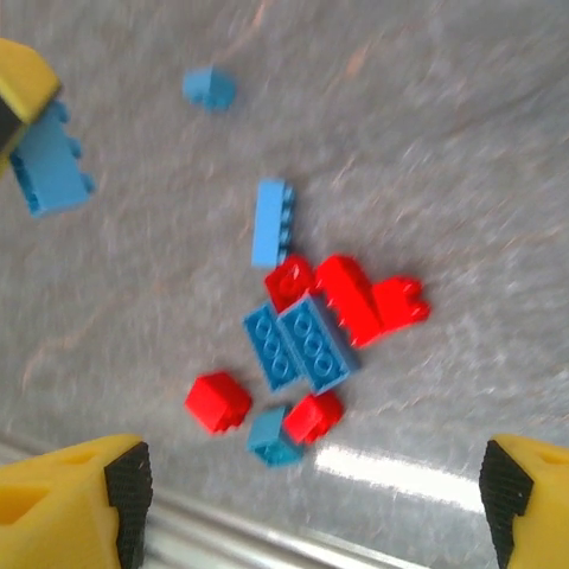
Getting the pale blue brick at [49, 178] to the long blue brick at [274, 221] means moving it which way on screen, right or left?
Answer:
right
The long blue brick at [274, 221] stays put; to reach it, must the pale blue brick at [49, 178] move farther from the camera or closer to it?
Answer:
farther
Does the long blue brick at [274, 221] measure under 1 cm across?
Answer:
no
